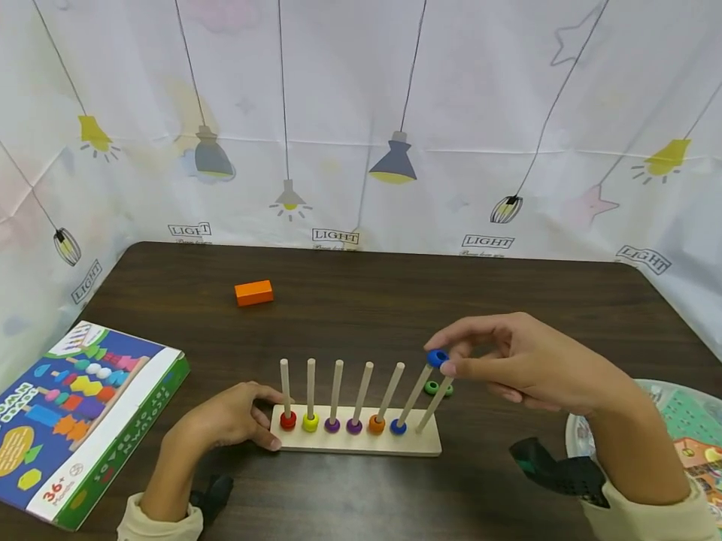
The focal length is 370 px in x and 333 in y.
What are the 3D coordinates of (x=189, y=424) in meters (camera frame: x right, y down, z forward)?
(-0.169, 0.169, 0.347)

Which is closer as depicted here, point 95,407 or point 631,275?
point 95,407

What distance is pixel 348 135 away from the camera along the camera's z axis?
56.0 cm

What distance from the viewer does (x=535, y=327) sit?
0.307m

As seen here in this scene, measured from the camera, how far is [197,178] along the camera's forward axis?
63.5cm

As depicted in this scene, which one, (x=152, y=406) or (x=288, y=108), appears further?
(x=288, y=108)

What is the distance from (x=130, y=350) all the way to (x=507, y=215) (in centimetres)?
64.0

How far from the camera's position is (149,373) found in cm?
44.5

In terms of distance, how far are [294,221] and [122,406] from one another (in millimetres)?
434

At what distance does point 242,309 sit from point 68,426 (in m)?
0.288

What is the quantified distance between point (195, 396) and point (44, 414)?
17.6 cm

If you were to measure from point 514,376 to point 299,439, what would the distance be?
281mm

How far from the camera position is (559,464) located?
12.49 inches

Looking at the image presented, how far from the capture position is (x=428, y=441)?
1.495 ft

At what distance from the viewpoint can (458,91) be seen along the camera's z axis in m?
0.509

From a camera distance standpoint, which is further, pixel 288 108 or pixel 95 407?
pixel 288 108

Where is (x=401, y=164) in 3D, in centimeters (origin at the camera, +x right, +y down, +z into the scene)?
(6.1, -18.3, 58.6)

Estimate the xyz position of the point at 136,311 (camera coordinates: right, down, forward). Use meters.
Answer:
(-0.380, 0.077, 0.586)

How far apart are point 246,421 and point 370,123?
0.469 metres

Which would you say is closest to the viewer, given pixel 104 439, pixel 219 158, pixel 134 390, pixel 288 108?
pixel 104 439

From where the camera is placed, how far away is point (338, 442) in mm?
450

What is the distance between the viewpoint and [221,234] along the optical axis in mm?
733

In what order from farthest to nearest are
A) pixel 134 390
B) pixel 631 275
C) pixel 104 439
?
1. pixel 631 275
2. pixel 134 390
3. pixel 104 439
